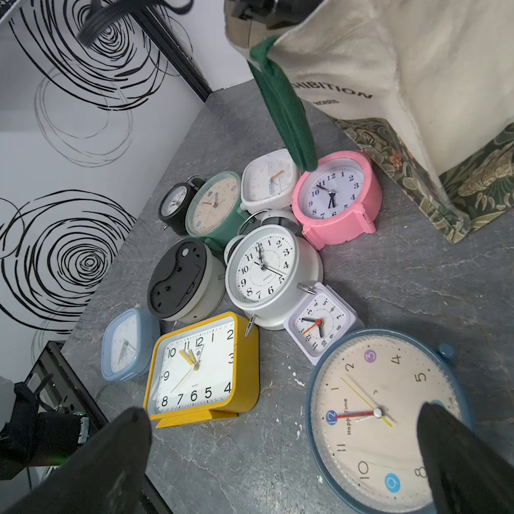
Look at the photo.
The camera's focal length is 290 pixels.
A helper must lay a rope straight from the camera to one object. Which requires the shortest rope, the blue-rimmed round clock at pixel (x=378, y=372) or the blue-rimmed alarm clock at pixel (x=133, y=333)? The blue-rimmed round clock.
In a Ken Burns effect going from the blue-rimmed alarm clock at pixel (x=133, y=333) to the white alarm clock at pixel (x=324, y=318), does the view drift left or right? Right.
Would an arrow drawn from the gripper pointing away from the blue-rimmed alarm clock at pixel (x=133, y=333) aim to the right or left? Right.
